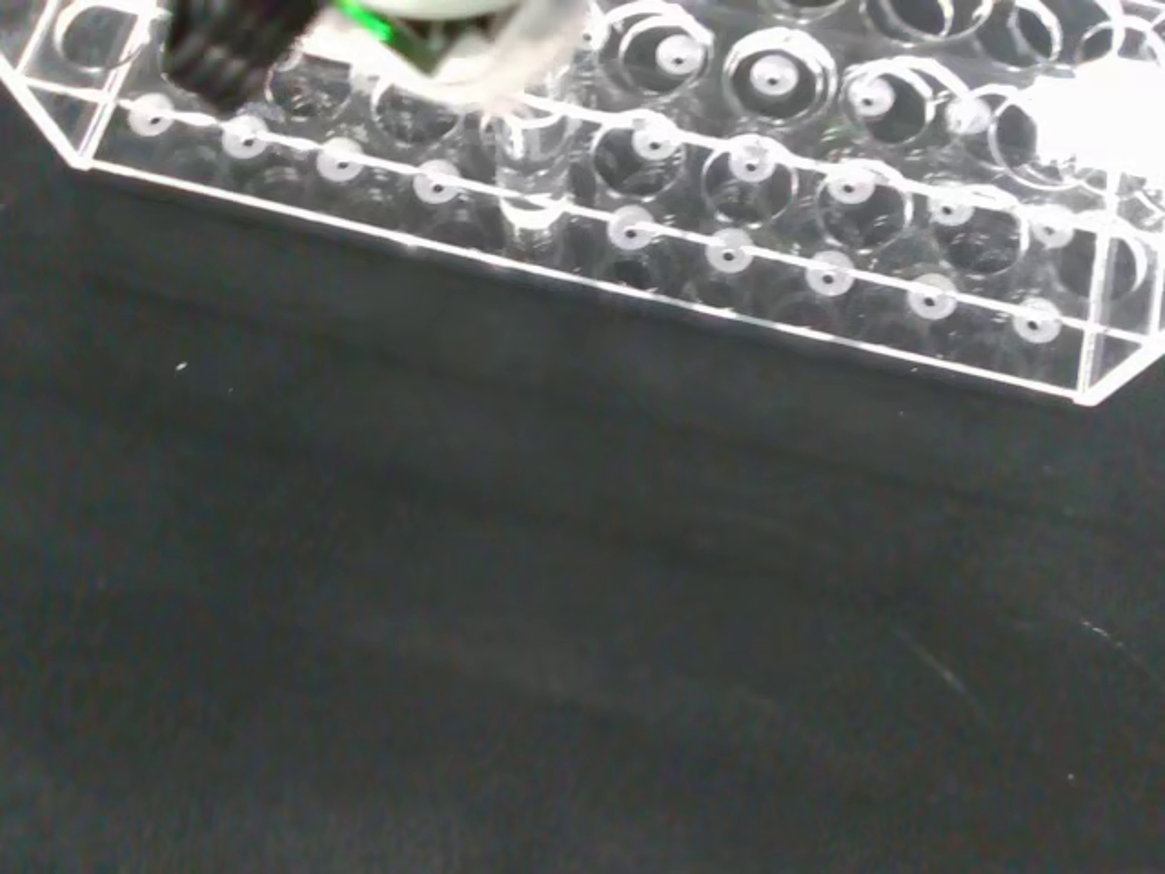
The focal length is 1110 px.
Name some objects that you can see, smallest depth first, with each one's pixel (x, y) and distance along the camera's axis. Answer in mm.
clear test tube: [528, 148]; 237 mm
clear test tube: [752, 181]; 257 mm
clear test tube: [863, 206]; 257 mm

